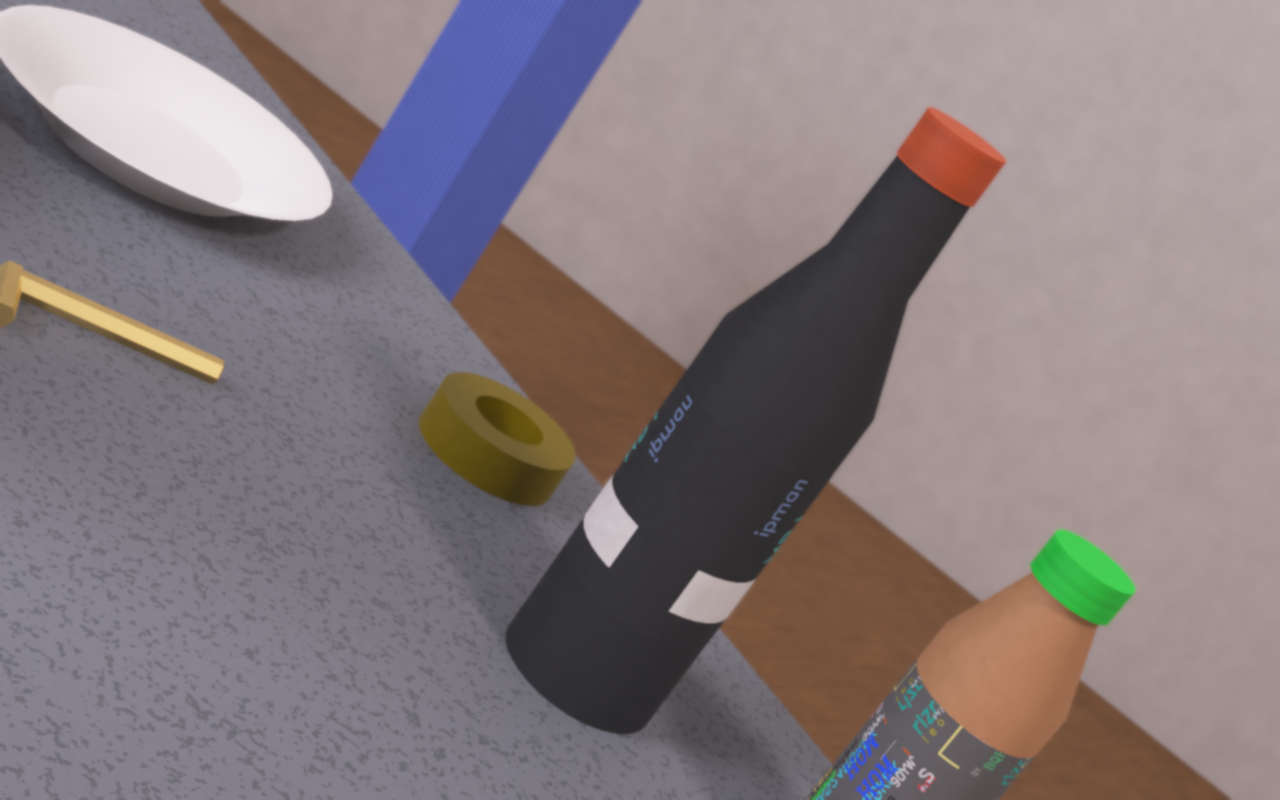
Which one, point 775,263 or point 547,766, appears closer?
point 547,766

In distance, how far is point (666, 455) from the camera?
24.31 inches

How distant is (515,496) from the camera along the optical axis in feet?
2.47

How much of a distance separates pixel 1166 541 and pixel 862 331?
3.06 m

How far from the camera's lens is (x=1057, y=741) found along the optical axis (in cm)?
327.7

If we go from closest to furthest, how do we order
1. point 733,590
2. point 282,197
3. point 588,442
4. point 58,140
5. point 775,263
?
point 733,590 → point 58,140 → point 282,197 → point 588,442 → point 775,263

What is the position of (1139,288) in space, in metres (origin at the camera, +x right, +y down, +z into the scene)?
(0.911, -0.203, 3.461)

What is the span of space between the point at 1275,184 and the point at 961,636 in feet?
9.78

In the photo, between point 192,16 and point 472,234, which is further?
point 472,234

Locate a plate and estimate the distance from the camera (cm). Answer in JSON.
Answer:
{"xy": [159, 119], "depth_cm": 86.6}

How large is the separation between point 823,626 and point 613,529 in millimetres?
2519

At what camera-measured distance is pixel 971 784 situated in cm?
58.9

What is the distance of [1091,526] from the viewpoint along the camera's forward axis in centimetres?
355.6

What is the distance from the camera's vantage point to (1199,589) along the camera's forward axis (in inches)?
137.89

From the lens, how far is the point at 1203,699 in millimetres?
3529

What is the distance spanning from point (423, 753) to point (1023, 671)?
184 millimetres

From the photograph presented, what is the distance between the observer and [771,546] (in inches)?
24.72

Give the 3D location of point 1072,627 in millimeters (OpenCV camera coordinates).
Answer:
(132, 69, 579)

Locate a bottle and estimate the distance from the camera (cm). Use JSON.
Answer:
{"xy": [742, 447], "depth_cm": 60.4}
